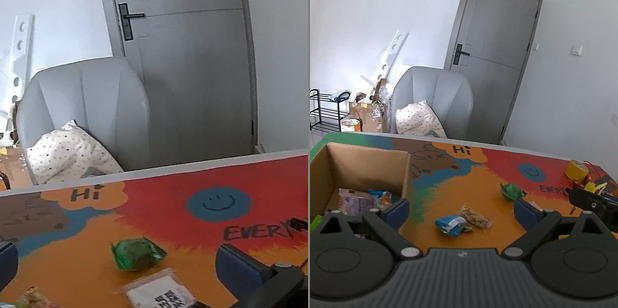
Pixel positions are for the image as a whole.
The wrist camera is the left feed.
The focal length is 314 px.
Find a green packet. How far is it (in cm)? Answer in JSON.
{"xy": [138, 252], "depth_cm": 33.5}
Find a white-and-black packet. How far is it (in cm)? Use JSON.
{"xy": [166, 302], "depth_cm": 26.4}
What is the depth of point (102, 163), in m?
1.049
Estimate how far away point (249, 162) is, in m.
0.528
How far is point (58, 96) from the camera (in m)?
1.099
